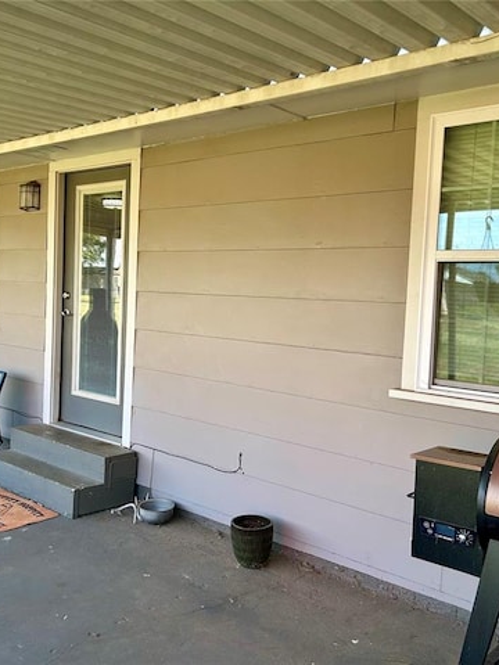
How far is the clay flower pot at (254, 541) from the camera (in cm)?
323.2
